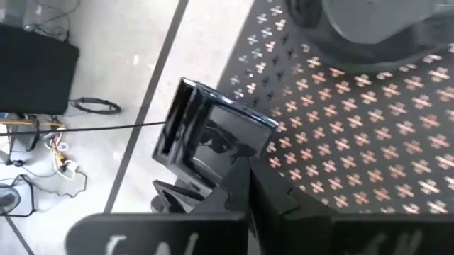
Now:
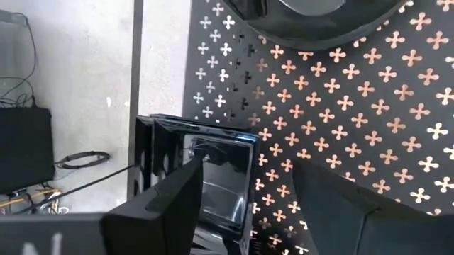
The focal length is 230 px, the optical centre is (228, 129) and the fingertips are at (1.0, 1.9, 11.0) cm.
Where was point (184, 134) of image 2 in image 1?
[214, 106]
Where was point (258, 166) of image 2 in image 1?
[266, 152]
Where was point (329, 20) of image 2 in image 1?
[366, 49]
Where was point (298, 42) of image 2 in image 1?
[335, 59]
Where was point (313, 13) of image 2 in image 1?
[354, 39]
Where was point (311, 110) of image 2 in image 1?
[325, 119]
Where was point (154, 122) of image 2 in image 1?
[197, 86]
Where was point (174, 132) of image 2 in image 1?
[209, 101]
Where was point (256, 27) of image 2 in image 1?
[304, 38]
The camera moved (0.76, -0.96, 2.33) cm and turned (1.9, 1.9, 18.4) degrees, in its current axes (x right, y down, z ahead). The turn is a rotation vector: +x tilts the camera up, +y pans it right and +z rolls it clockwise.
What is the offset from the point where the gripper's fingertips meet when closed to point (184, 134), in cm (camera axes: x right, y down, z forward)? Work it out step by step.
Same point in image 1: (214, 106)
Lens distortion: small
With the camera's turn undone = (214, 106) rotated by (-1.9, -1.9, -18.4) degrees = (201, 120)
Shift in x = 201 − 184 = 17 px
Pixels from centre = 201 − 228 = -27 px
Depth = (focal length × move right − pixels from centre × move ahead) ÷ shift = (230 × 0.76 − (-27) × 2.33) ÷ 17 = (174.8 − (-62.91)) ÷ 17 = 237.71 ÷ 17 = 14.0 cm
Right of the camera = (x − centre x) × depth ÷ focal length = (184 − 228) × 14.0 ÷ 230 = -2.7 cm
Down from the camera = (y − centre y) × depth ÷ focal length = (134 − 129) × 14.0 ÷ 230 = 0.3 cm
From the fingertips = (right, down, depth) − fingertips = (-2.7, 0.3, 14.0) − (1.0, 1.9, 11.0) = (-3.7, -1.6, 3.0) cm
If I closed now, would that point be between the fingertips? no
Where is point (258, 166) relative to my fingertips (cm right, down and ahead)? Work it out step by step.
Same point in image 1: (266, 152)
Lens distortion: small
With the camera's turn undone = (266, 152) rotated by (-1.9, -1.9, -18.4) degrees = (265, 148)
Shift in y = 148 − 166 = -18 px
Pixels from centre = 148 − 129 = 19 px
Depth = (focal length × move down − pixels from centre × move ahead) ÷ shift = (230 × (-0.96) − 19 × 2.33) ÷ (-18) = (-220.8 − 44.27) ÷ (-18) = -265.07 ÷ (-18) = 14.7 cm
Right of the camera = (x − centre x) × depth ÷ focal length = (258 − 228) × 14.7 ÷ 230 = 1.9 cm
Down from the camera = (y − centre y) × depth ÷ focal length = (166 − 129) × 14.7 ÷ 230 = 2.4 cm
From the fingertips = (right, down, depth) − fingertips = (1.9, 2.4, 14.7) − (1.0, 1.9, 11.0) = (0.9, 0.5, 3.7) cm
If I closed now, would that point be between the fingertips? no
